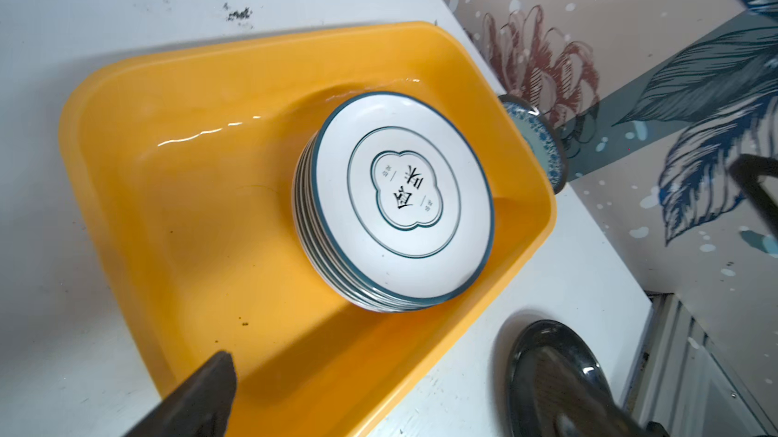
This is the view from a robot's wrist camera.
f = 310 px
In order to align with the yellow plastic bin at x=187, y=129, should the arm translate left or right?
Left.
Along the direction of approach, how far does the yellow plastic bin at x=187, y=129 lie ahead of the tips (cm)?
17.7 cm.
